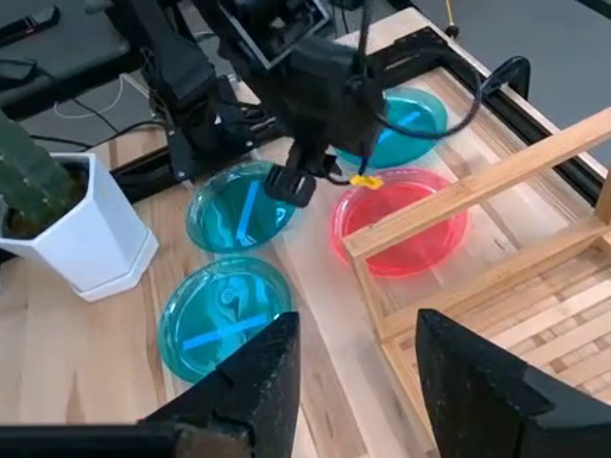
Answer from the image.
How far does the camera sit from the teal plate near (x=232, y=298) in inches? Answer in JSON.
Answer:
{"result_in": 20.8}
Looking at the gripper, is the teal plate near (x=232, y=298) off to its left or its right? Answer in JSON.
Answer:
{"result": "left"}
